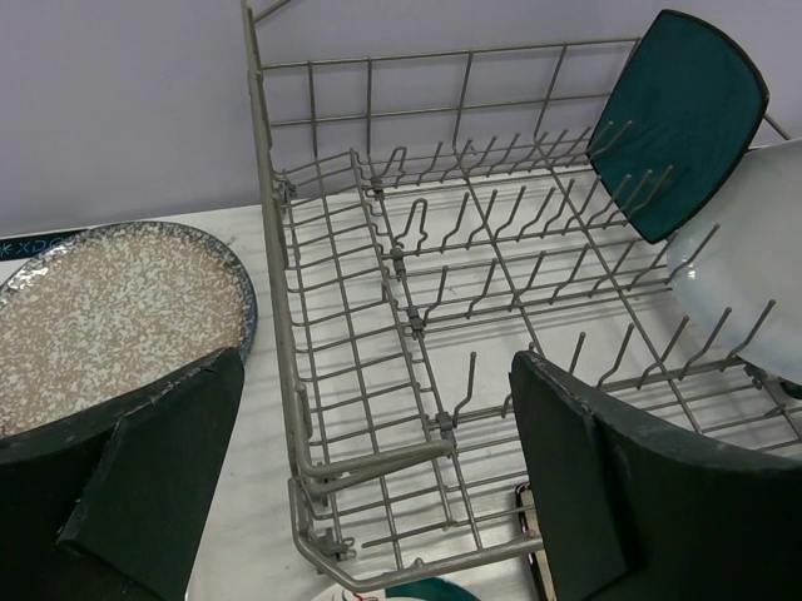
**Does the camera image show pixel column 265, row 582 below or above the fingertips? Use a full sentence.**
Pixel column 265, row 582 appears below the fingertips in the camera image.

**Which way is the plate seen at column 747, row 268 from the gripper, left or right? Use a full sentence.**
To bring the tool in line with the plate seen at column 747, row 268, nudge it right.

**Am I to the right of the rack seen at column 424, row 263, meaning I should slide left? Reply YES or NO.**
NO

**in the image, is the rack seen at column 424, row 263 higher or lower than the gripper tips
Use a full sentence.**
In the image, the rack seen at column 424, row 263 appears higher than the gripper tips.

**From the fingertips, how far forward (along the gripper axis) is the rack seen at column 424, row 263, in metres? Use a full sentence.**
The approach depth from the fingertips to the rack seen at column 424, row 263 is about 0.303 m.

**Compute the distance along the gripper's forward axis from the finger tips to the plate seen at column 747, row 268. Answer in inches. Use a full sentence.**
In the gripper's forward direction, the gap from the tips to the plate seen at column 747, row 268 measures 8.6 in.

